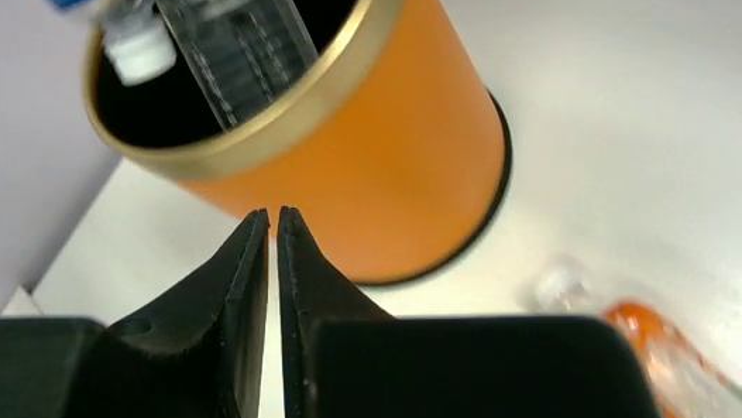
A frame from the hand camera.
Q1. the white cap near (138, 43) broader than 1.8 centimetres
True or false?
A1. True.

